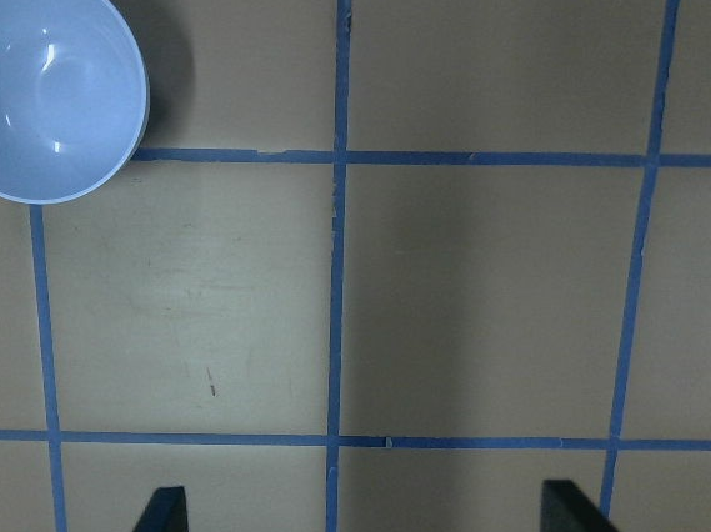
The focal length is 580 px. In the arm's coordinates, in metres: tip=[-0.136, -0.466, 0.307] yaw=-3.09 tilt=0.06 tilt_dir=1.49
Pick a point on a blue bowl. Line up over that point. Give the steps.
Blue bowl: at (33, 94)
Spot straight below the gripper: (335, 295)
Offset right in the image ≈ -0.219 m
Offset up in the image ≈ 0.160 m
Image right, in the arm's axes = (cos(yaw), sin(yaw)) = (cos(-3.09), sin(-3.09)) = (-0.999, -0.052)
Image up, in the arm's axes = (-sin(yaw), cos(yaw)) = (0.052, -0.999)
Move = offset right * image right + offset up * image up = -0.219 * (-0.999, -0.052) + 0.160 * (0.052, -0.999) = (0.227, -0.148) m
New position = tip + move = (-0.136, -0.466) + (0.227, -0.148) = (0.091, -0.614) m
Length of the move = sqrt(0.227^2 + (-0.148)^2) = 0.271 m
Lined up before moving (within 0.02 m)? 0.271 >= 0.02, so no
